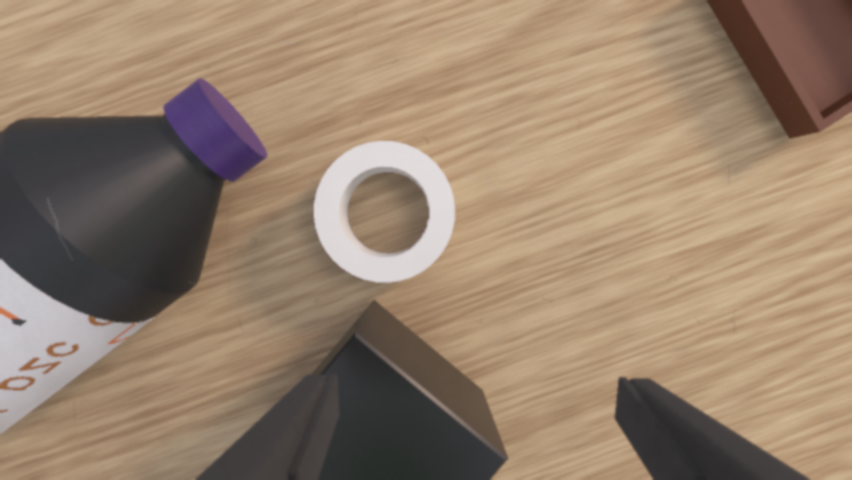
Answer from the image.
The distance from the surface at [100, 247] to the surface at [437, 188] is 10 cm.
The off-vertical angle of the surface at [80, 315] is 40 degrees.
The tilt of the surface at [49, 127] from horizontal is 57 degrees.
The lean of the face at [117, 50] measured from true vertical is 90 degrees.
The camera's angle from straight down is 2 degrees.
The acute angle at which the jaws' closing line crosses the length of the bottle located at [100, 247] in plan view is 37 degrees.
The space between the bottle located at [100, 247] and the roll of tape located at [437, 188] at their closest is 2 cm.
